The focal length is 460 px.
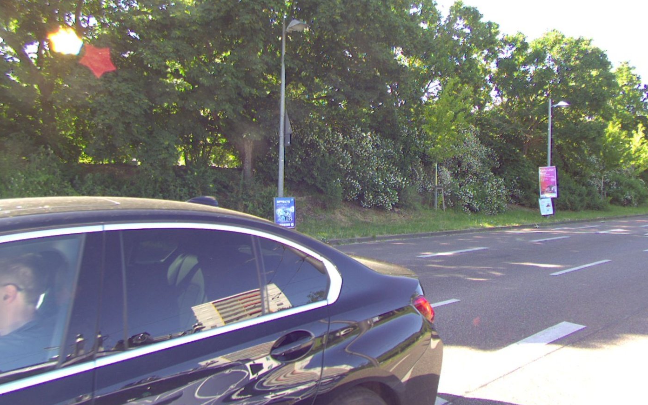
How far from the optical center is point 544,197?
25.7 metres

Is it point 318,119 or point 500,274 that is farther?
point 318,119

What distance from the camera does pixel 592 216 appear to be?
27.4 m

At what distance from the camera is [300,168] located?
1975cm

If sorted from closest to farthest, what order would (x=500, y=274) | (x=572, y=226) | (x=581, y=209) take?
1. (x=500, y=274)
2. (x=572, y=226)
3. (x=581, y=209)

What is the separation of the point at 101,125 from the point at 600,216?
27081 millimetres

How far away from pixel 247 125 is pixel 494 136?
77.7 ft

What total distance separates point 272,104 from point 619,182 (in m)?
39.2

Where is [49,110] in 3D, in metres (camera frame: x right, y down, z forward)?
(-10.12, -3.25, 16.23)

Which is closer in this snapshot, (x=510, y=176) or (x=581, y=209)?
(x=510, y=176)

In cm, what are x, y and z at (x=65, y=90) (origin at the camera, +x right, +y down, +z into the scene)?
(-667, -277, 1136)

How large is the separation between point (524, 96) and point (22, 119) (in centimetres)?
3238

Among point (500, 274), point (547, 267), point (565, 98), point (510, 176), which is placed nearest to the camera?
point (500, 274)

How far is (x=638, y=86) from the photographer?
2020 inches

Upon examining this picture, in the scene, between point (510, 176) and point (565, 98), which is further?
point (510, 176)

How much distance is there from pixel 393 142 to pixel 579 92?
12302 mm

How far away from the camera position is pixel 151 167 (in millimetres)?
12910

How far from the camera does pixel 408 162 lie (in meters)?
23.1

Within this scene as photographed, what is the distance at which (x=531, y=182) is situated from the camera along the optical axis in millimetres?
30273

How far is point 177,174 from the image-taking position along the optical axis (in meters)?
16.5

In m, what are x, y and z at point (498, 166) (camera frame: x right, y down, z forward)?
(12.04, -2.45, 32.94)

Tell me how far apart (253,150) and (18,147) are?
25.1ft

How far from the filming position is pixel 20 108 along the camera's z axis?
1372 cm
